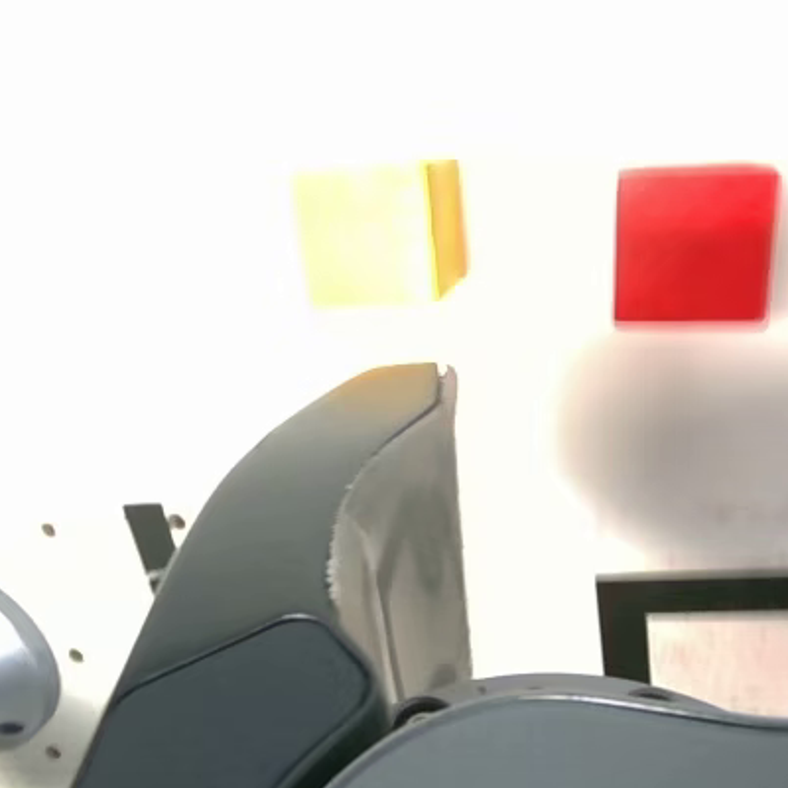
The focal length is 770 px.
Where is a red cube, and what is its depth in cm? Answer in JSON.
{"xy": [694, 225], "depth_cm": 20.0}
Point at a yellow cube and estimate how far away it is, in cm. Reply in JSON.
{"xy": [379, 227], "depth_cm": 21.4}
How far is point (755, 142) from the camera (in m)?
0.224
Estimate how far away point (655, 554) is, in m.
0.280
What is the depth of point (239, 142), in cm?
25.4
